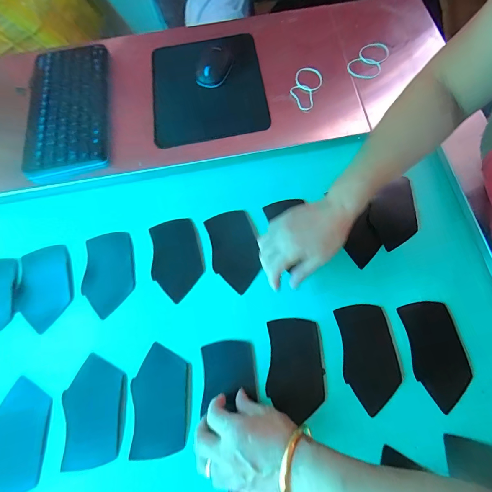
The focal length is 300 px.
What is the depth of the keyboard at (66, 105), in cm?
56.7
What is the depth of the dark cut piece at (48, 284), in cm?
47.6
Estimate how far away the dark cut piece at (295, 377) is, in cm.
41.7
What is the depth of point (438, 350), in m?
0.414
